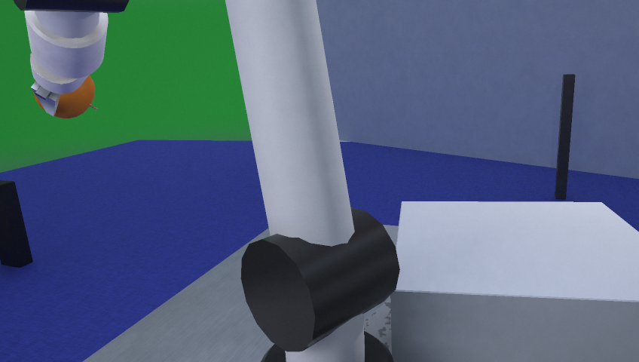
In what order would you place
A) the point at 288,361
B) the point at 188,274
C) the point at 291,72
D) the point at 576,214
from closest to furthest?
the point at 291,72 < the point at 288,361 < the point at 576,214 < the point at 188,274

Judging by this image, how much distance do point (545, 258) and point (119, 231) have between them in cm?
253.7

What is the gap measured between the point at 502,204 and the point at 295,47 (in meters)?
0.34

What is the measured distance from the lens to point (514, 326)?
322mm

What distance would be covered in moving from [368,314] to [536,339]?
15.6 cm

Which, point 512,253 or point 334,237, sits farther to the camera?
point 512,253

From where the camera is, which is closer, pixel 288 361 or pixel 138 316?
pixel 288 361

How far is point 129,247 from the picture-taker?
229.5cm

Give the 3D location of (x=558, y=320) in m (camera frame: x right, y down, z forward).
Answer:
(0.163, 0.095, 0.314)

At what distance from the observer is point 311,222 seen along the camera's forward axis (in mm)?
270

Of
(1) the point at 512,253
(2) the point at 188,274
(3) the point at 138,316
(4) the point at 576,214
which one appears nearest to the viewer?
(1) the point at 512,253

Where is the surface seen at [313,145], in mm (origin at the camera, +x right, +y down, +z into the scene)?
(-4, -21, 266)

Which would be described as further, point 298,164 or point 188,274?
point 188,274

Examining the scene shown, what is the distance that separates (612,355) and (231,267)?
1.280 ft

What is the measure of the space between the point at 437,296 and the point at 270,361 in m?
0.12

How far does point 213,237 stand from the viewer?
2.36 metres

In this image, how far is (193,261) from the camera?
2.08 meters

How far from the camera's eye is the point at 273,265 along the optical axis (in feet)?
0.89

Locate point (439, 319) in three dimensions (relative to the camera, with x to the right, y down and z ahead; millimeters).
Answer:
(86, 99, 332)

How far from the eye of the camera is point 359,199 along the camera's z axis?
2.86 metres

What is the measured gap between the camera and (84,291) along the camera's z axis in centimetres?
185.7

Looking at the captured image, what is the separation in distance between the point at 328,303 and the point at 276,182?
7.5 centimetres

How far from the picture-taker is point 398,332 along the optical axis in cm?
34.1
